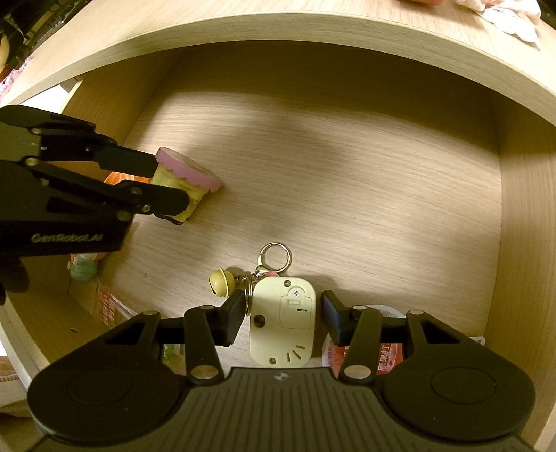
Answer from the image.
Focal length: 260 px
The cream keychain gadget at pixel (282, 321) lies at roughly 12.3 centimetres from the camera.
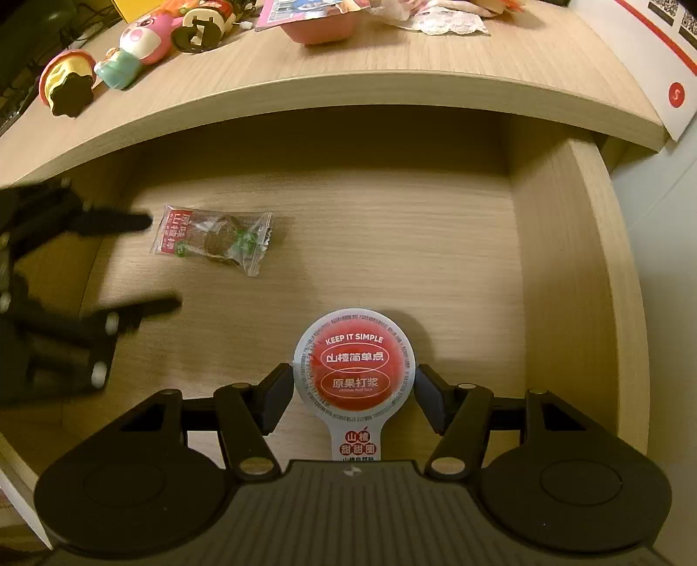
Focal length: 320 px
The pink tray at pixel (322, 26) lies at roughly 9.4 centimetres from the camera.
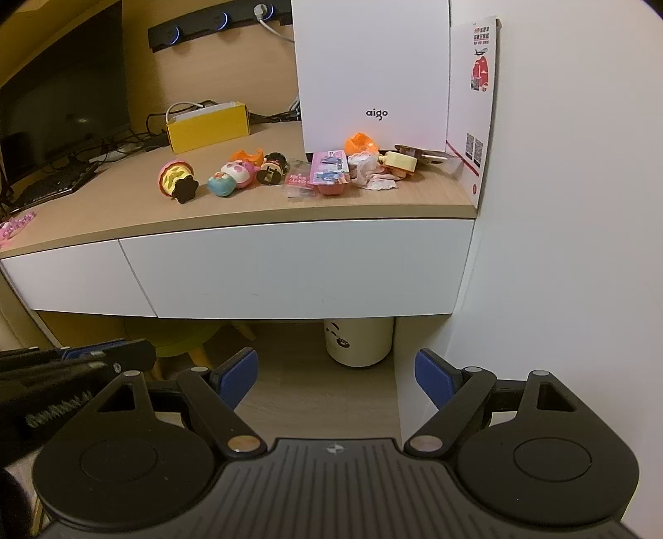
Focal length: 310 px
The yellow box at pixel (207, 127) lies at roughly 60.3 centimetres from the camera.
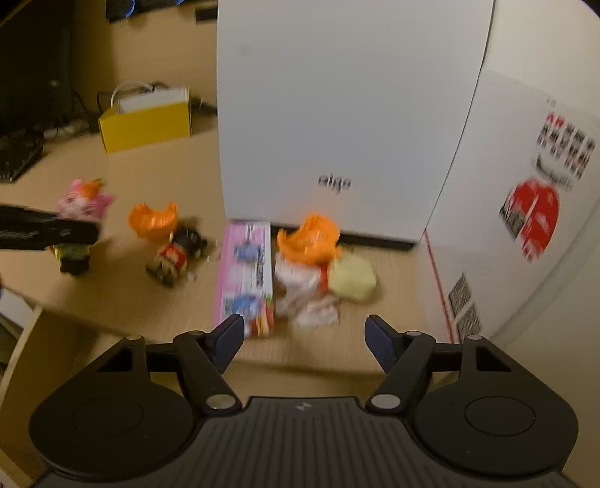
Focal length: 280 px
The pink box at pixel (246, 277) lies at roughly 24.7 centimetres from the camera.
